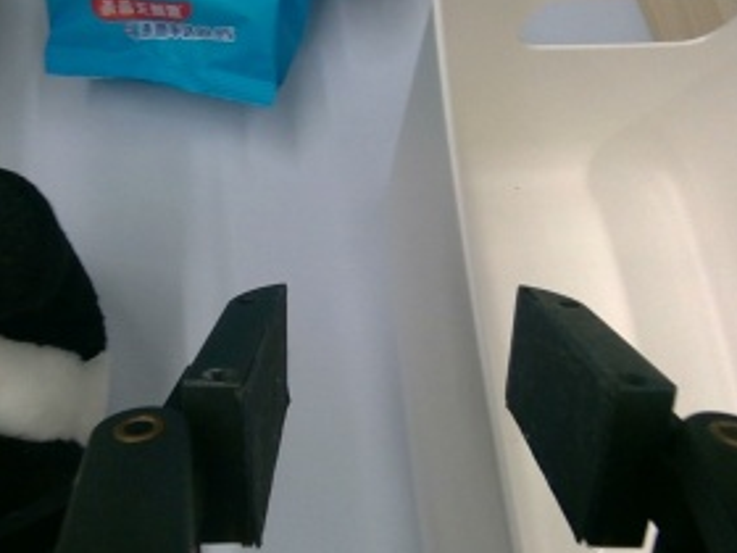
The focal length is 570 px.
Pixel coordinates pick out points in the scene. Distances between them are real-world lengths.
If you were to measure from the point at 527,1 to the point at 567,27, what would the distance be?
0.17 m

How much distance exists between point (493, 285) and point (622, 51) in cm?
11.5

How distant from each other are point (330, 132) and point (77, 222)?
0.14m

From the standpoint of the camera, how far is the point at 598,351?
7.9cm

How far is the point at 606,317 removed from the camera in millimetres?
288

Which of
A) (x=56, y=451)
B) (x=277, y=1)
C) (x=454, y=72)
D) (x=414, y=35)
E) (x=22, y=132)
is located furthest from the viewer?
(x=414, y=35)

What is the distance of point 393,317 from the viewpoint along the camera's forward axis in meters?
0.28

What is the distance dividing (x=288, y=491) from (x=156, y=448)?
201 millimetres

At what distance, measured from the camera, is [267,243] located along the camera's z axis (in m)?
0.28

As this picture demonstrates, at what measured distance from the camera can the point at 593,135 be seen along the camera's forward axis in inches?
11.55

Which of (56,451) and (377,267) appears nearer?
(56,451)

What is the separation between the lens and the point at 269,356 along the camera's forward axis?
86 millimetres

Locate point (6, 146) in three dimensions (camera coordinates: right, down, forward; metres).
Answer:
(-0.183, -0.066, 0.280)

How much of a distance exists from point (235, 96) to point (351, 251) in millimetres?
92

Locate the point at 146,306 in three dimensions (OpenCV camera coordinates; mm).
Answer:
(-105, 14, 265)

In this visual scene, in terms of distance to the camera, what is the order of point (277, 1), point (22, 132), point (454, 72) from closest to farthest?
point (454, 72)
point (277, 1)
point (22, 132)

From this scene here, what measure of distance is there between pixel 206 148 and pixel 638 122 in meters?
0.21

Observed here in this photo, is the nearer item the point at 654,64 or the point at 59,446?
the point at 59,446

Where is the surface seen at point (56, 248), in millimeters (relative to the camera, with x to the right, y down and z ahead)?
(-89, -8, 158)

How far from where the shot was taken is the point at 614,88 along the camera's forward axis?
0.845 ft

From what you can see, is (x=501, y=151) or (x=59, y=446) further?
(x=501, y=151)

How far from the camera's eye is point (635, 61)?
0.797 ft

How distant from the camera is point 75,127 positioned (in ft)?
0.94
